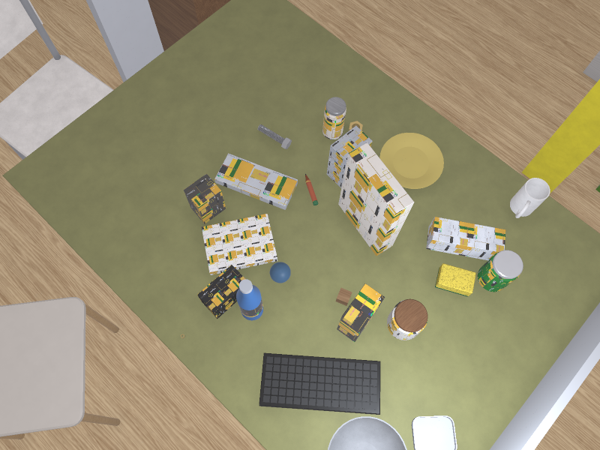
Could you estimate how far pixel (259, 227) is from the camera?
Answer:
Looks like 1.53 metres.
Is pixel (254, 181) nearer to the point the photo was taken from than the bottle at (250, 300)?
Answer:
No.
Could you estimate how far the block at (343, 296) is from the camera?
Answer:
Estimated at 1.45 metres.
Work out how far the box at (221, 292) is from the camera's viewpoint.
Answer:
The box at (221, 292) sits about 1.41 metres away.
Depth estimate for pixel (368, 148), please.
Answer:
Close to 1.32 metres.
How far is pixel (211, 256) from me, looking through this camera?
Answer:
Its depth is about 1.49 metres.
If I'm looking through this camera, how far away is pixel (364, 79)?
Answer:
Its depth is about 1.75 metres.
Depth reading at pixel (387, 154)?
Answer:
The camera is 1.64 metres from pixel (387, 154).
